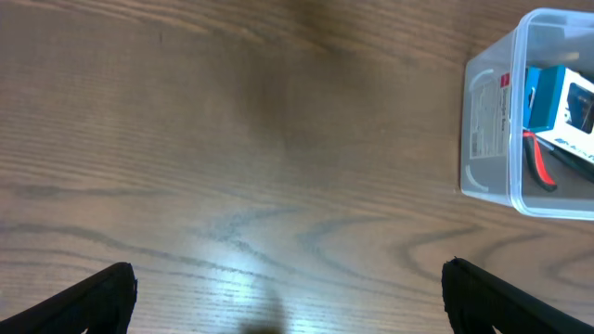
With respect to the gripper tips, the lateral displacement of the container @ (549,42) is 261mm to the right.
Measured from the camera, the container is 310mm away.
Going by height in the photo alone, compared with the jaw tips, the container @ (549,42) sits higher.
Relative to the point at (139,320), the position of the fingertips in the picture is higher.
